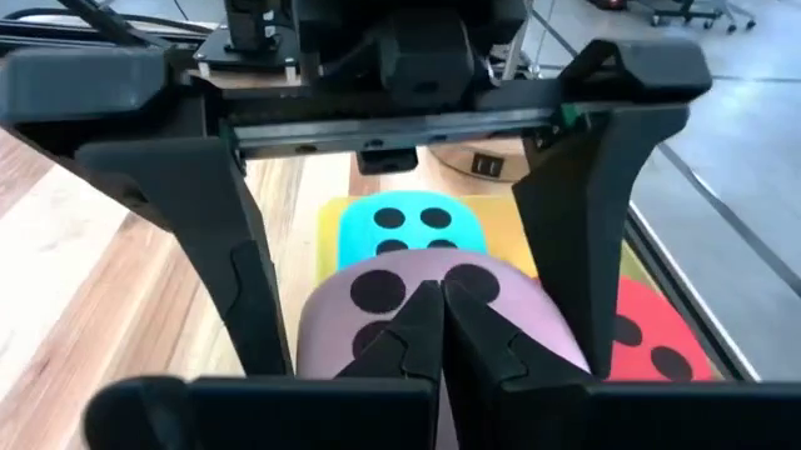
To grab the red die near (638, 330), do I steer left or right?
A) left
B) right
B
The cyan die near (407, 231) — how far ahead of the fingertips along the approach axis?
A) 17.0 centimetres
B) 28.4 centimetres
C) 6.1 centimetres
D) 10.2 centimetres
D
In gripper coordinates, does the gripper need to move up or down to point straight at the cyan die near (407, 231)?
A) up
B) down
B
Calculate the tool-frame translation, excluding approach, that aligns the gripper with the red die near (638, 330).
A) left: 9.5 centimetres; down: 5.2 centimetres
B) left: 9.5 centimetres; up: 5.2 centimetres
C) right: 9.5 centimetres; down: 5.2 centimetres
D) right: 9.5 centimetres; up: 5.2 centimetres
C
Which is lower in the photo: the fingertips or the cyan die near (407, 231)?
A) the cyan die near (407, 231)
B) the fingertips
B
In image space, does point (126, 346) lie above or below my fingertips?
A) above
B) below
B
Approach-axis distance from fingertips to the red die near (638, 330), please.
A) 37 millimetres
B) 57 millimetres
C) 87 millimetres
B
